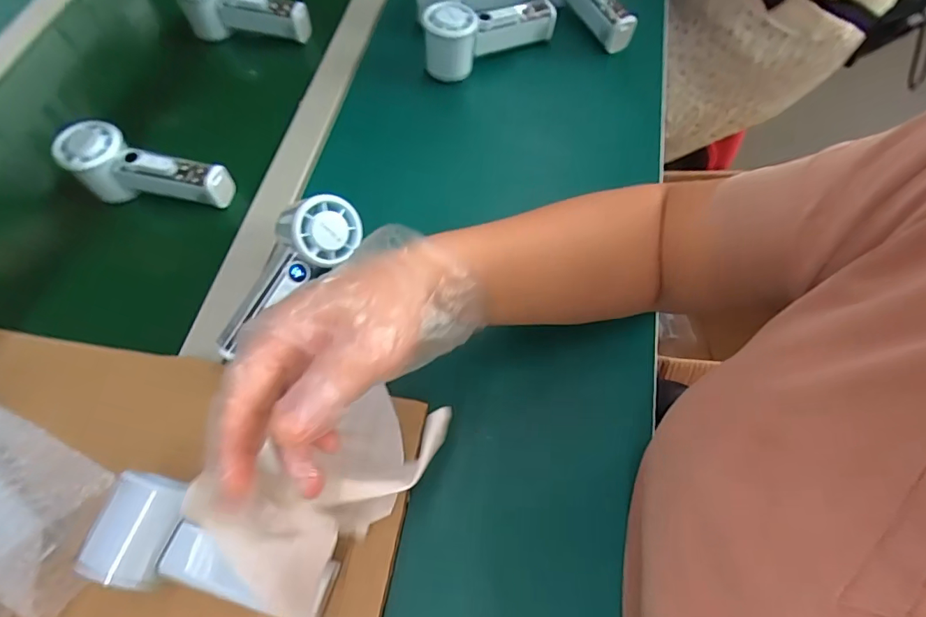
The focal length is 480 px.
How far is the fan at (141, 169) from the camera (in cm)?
46.5
